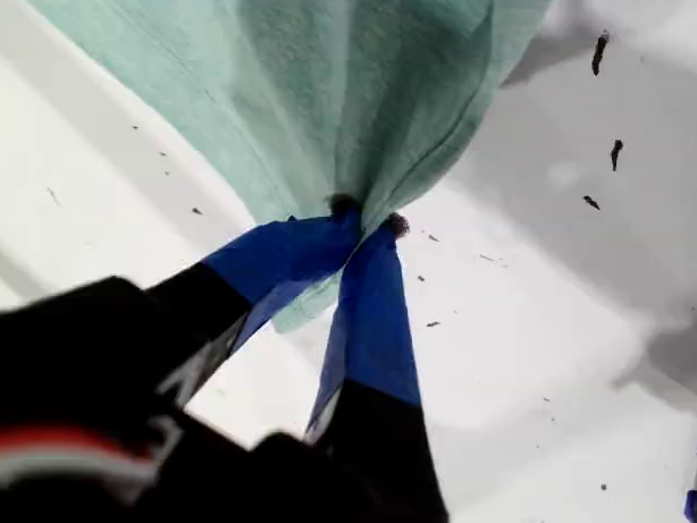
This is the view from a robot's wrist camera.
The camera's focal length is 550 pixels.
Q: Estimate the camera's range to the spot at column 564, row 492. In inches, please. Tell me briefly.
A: The distance from the camera to the spot at column 564, row 492 is 10.7 in.
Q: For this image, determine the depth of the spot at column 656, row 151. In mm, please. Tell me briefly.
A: The spot at column 656, row 151 sits 152 mm from the camera.
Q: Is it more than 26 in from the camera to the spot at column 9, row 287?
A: no
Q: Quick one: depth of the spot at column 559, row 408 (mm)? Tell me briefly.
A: The distance between the lens and the spot at column 559, row 408 is 235 mm.
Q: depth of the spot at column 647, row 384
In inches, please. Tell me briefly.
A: The estimated depth of the spot at column 647, row 384 from the camera is 8.2 in.
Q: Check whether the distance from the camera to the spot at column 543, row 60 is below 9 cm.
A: no
